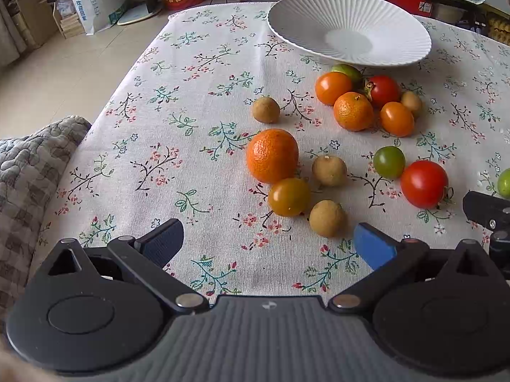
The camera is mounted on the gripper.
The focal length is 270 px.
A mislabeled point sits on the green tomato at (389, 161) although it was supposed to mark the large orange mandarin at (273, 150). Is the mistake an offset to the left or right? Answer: Right
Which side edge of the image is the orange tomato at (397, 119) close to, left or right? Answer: Right
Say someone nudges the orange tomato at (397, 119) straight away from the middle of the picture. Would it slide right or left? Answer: Right
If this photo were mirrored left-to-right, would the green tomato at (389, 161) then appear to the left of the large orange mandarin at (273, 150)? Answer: Yes
